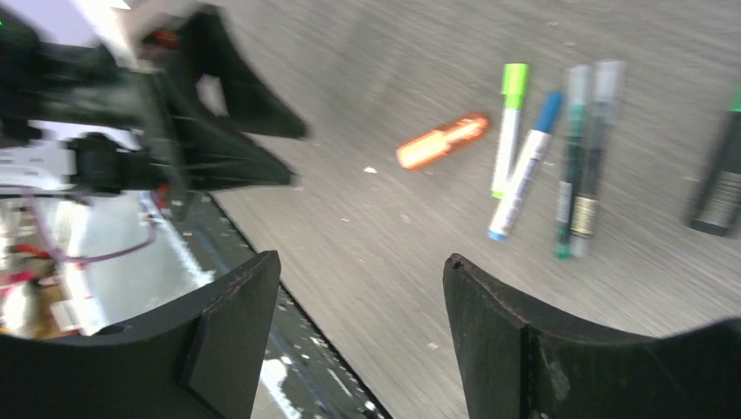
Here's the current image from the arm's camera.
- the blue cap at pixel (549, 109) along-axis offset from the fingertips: 16.0 cm.
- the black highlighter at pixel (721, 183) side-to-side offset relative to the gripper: Right: 21.8 cm.
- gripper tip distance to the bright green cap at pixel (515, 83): 22.5 cm.
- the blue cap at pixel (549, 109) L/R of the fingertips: Right.
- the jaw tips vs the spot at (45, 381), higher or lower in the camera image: Higher.
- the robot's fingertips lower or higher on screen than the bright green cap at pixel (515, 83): Lower.
